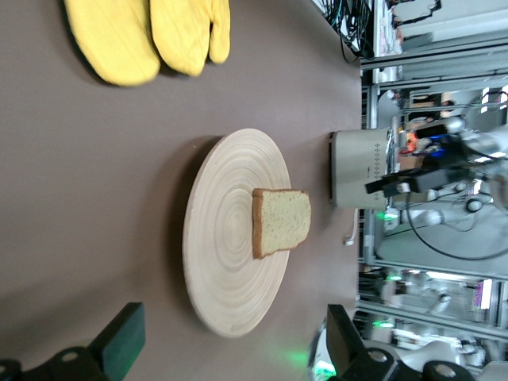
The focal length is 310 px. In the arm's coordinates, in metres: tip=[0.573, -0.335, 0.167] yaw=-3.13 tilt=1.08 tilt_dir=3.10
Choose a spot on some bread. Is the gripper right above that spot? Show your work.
Bread: pixel (281, 210)
Where the gripper would land: (57, 262)
Offset right in the picture ~ 0.336 m
Offset up in the picture ~ -0.014 m (measured in the arm's xy plane; from this camera angle, the point appears above the landing spot)
Picture right, in the arm's axes = (cos(yaw), sin(yaw)) = (cos(-3.13), sin(-3.13)) = (-1.000, -0.012)
Picture up, in the arm's axes = (-sin(yaw), cos(yaw)) = (0.012, -1.000)
Move = offset right * picture right + offset up * picture up = 0.336 * (-1.000, -0.012) + (-0.014) * (0.012, -1.000) = (-0.336, 0.010) m
Target = tip + move = (0.573, -0.335) + (-0.336, 0.010) = (0.237, -0.325) m
Distance to move = sqrt((-0.336)**2 + 0.010**2) = 0.336 m
Lined up (within 0.02 m)? 0.336 >= 0.02, so no
